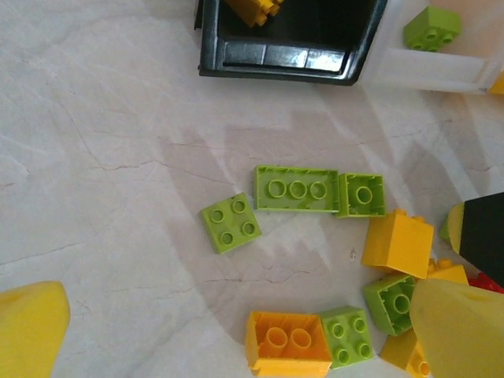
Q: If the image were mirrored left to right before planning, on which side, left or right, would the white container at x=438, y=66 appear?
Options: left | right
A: left
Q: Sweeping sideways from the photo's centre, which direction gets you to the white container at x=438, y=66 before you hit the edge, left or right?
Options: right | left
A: right
